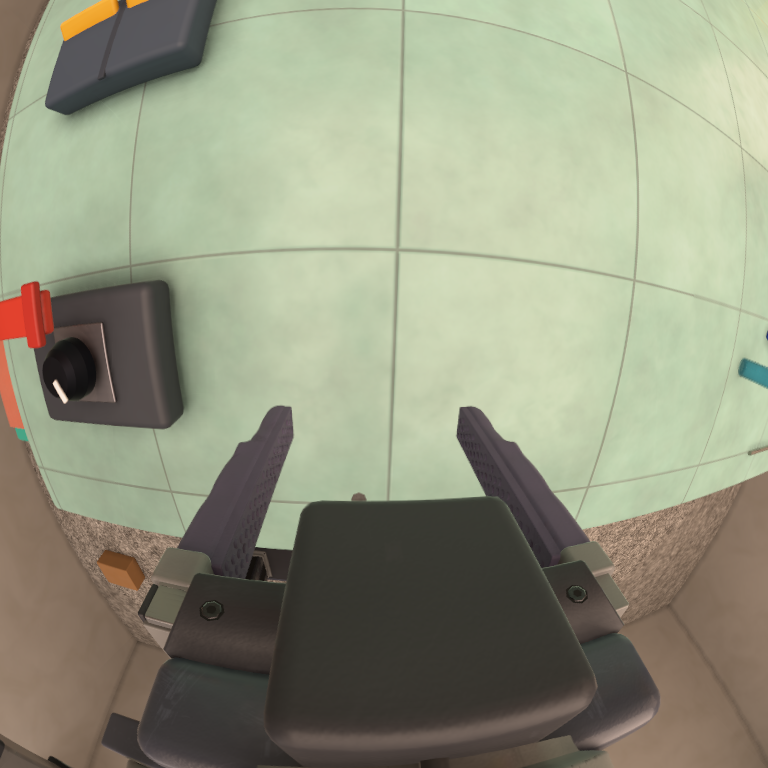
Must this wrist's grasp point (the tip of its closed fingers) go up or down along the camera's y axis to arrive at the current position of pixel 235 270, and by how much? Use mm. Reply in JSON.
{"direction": "up", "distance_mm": 134}

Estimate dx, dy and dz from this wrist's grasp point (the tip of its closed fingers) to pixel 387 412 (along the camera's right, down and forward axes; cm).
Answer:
(0.8, 1.3, 21.2)

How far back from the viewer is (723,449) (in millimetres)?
456

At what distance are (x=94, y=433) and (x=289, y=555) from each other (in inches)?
35.00

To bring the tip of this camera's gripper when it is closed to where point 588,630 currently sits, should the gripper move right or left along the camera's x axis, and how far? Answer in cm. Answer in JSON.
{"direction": "right", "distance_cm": 4.0}

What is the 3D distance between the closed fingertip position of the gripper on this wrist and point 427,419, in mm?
225

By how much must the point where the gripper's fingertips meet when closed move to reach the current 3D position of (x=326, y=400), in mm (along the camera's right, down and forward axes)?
(-58, -1, 203)

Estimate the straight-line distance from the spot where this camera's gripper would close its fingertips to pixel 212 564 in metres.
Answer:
0.11

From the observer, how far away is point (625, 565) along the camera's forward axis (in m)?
1.68

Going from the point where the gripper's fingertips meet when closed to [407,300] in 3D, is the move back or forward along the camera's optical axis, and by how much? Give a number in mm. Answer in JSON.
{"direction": "forward", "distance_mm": 172}

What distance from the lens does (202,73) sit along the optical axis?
23.5 cm

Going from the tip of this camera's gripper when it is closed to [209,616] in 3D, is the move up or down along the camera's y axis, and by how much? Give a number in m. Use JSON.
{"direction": "down", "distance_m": 0.021}

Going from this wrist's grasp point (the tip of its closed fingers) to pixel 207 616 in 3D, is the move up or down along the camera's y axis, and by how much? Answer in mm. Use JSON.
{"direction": "down", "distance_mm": 21}

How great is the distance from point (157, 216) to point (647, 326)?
60.6 cm

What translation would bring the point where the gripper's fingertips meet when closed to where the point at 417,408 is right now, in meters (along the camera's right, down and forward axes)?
(0.041, 0.008, 0.212)

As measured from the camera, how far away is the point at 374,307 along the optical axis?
1.117ft

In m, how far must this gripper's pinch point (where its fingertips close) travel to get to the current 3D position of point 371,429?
0.22

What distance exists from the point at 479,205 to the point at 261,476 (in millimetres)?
323

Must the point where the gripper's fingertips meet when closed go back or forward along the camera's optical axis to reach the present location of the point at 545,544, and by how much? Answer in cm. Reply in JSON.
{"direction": "back", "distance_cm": 9.0}

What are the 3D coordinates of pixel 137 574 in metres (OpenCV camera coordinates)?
(-1.396, 1.079, 1.407)
